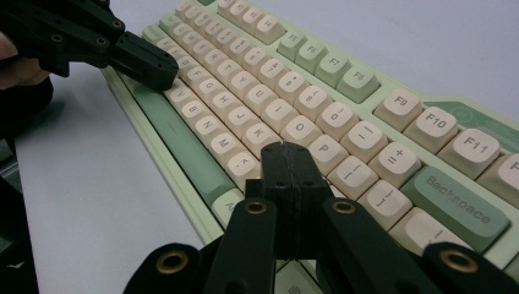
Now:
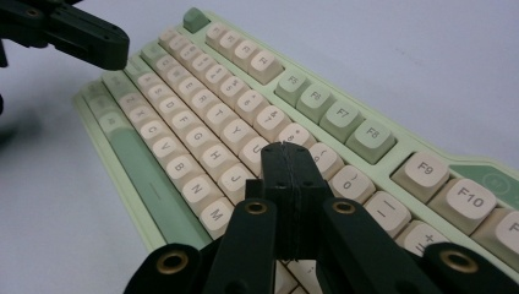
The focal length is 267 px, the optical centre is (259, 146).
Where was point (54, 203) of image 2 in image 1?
[83, 149]
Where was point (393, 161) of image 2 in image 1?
[376, 100]
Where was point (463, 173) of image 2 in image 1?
[434, 106]
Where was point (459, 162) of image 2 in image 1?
[432, 99]
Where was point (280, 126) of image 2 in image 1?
[280, 75]
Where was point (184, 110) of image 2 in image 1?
[196, 66]
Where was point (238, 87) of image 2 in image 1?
[244, 46]
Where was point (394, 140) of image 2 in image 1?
[378, 84]
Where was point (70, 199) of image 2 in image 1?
[97, 145]
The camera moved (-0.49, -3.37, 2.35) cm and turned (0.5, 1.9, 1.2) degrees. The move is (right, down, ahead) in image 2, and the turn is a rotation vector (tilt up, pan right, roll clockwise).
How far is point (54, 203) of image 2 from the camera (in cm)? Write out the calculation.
Match in image 1: (83, 149)
Lens distortion: small
Corrected for the turn = (83, 149) rotated by (-0.5, -1.9, -1.2) degrees = (70, 155)
Disparity in y = 155 - 203 = -48 px
Pixels from centre = 155 - 146 = 9 px
Depth = (focal length × move down - pixels from centre × move ahead) / disparity = (267 × (-3.37) - 9 × 2.35) / (-48) = (-899.79 - 21.15) / (-48) = -920.94 / (-48) = 19.2 cm
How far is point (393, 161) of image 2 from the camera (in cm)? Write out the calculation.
Match in image 1: (376, 100)
Lens distortion: small
Corrected for the turn = (376, 100) rotated by (-0.5, -1.9, -1.2) degrees = (364, 101)
Disparity in y = 101 - 161 = -60 px
Pixels from centre = 101 - 146 = -45 px
Depth = (focal length × move down - pixels from centre × move ahead) / disparity = (267 × (-3.37) - (-45) × 2.35) / (-60) = (-899.79 - (-105.75)) / (-60) = -794.04 / (-60) = 13.2 cm
